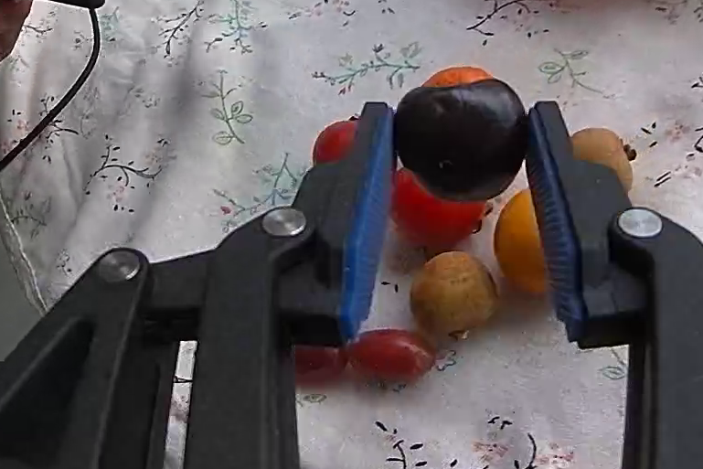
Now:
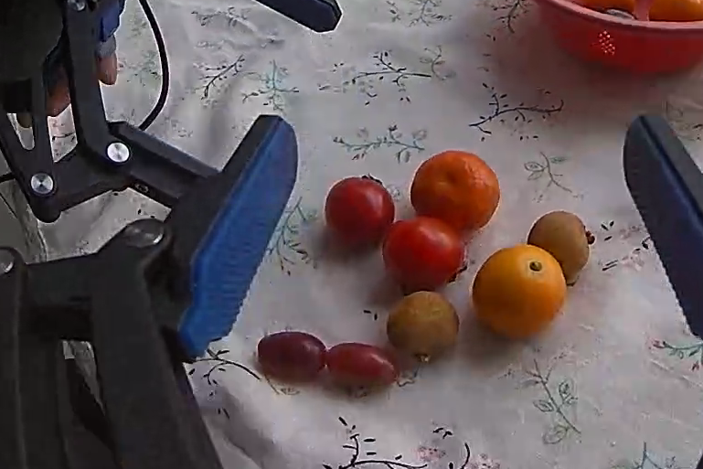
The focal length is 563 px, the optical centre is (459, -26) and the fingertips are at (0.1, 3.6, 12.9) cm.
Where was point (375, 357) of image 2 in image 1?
[404, 345]
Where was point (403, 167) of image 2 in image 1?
[398, 94]
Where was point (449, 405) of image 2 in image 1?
[501, 388]
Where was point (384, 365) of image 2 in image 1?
[416, 352]
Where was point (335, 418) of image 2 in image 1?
[373, 424]
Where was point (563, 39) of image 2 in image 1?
out of view
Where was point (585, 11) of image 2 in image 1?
out of view
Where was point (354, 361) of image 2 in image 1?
[379, 353]
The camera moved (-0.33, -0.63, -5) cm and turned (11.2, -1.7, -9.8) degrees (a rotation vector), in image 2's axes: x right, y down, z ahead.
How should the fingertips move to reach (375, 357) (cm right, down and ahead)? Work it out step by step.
Same point in image 1: (404, 345)
Lens distortion: too large to triangulate
Estimated depth ~ 16.8 cm
Right of the camera ~ -3.0 cm
Down from the camera ~ 13.9 cm
From the fingertips = (right, down, depth) - fingertips = (-3.0, 13.9, 16.8) - (0.1, 3.6, 12.9) = (-3.1, 10.3, 3.9) cm
Would closing now pinch that exact spot? no
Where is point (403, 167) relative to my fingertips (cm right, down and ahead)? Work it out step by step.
Same point in image 1: (398, 94)
Lens distortion: too large to triangulate
Estimated depth ~ 27.5 cm
Right of the camera ~ -2.8 cm
Down from the camera ~ 9.8 cm
From the fingertips = (right, down, depth) - fingertips = (-2.8, 9.8, 27.5) - (0.1, 3.6, 12.9) = (-2.9, 6.2, 14.6) cm
Would closing now pinch that exact spot? no
